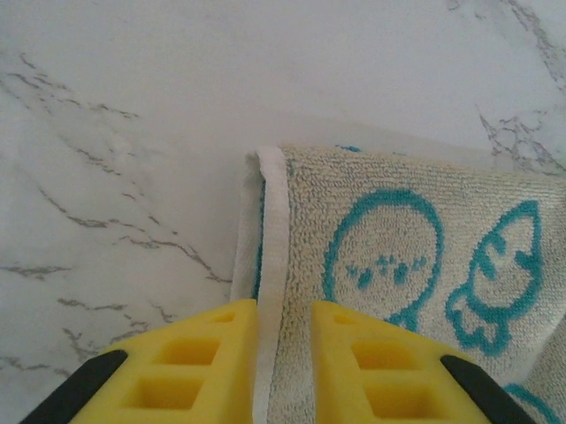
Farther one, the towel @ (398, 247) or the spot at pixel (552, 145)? the spot at pixel (552, 145)
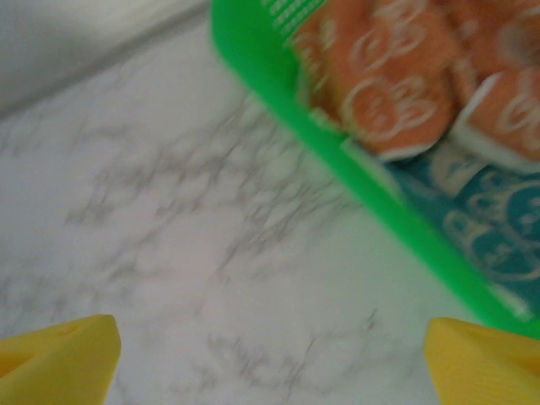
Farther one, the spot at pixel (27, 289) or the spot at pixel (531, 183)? the spot at pixel (27, 289)
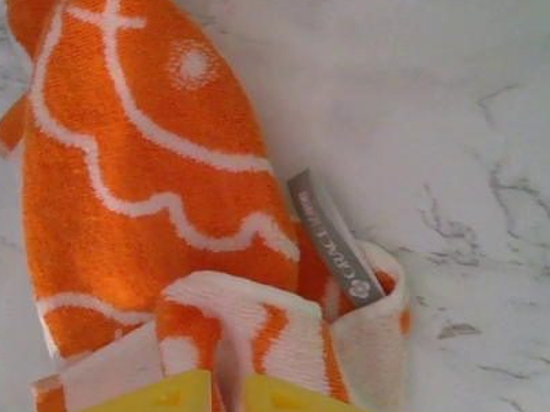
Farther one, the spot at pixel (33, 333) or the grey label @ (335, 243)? the spot at pixel (33, 333)
